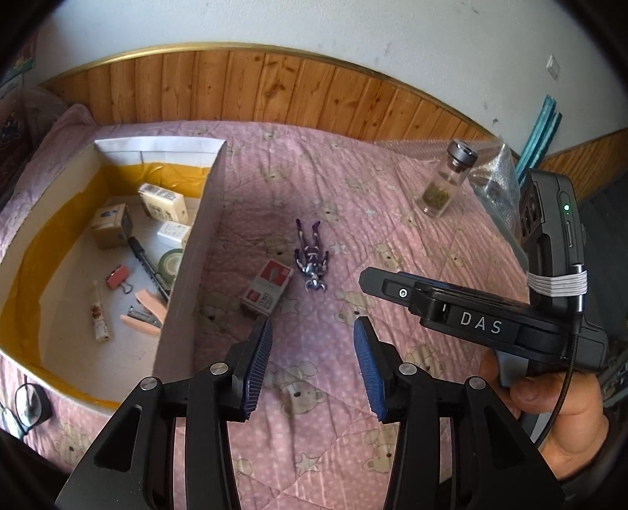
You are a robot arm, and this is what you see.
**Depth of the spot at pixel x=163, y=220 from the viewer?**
Estimated at 29.9 cm.

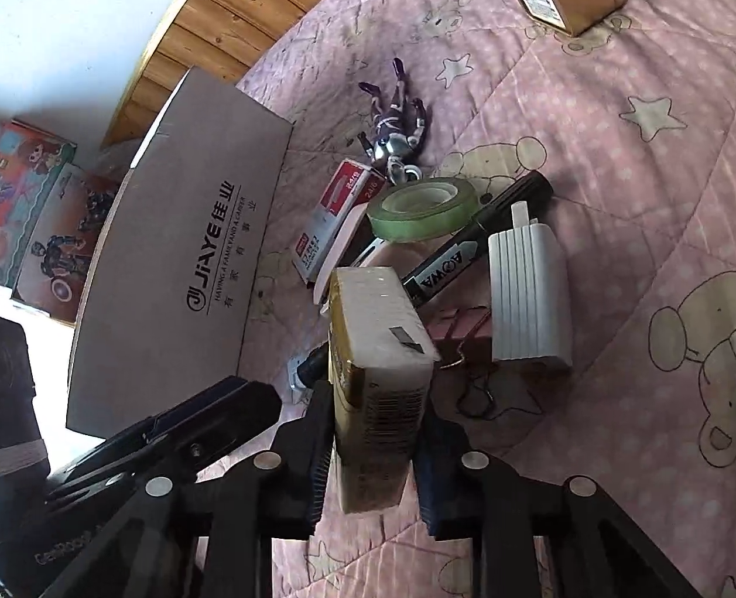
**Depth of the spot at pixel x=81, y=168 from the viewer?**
Estimated at 74.5 cm.

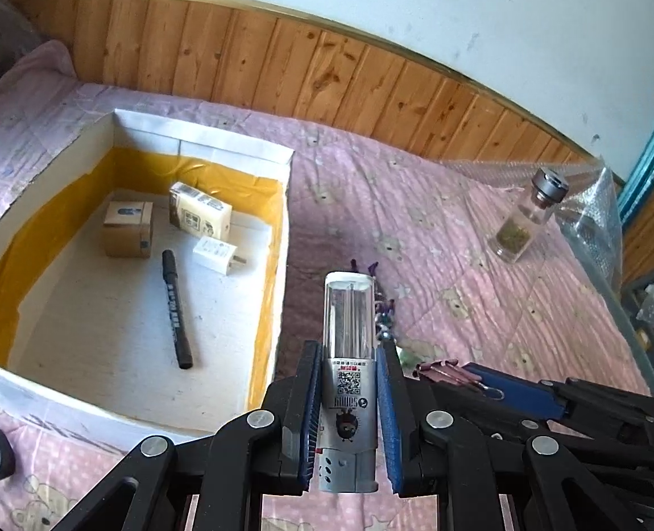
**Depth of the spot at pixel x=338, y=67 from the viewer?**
Estimated at 62.9 cm.

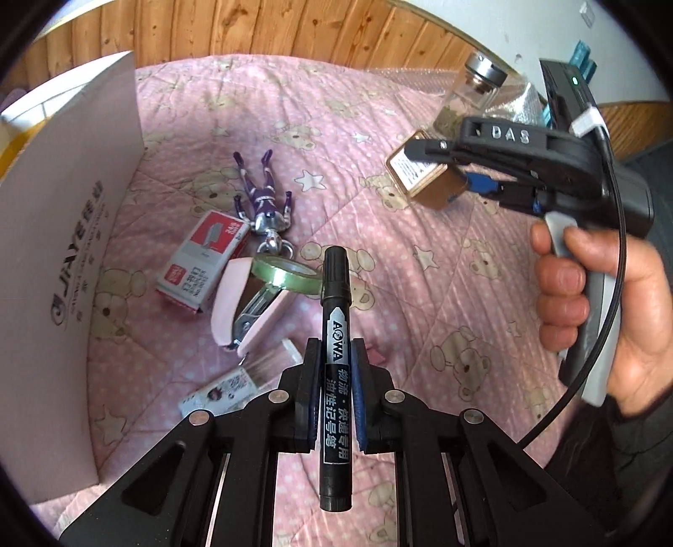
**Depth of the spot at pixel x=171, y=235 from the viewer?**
Estimated at 16.9 cm.

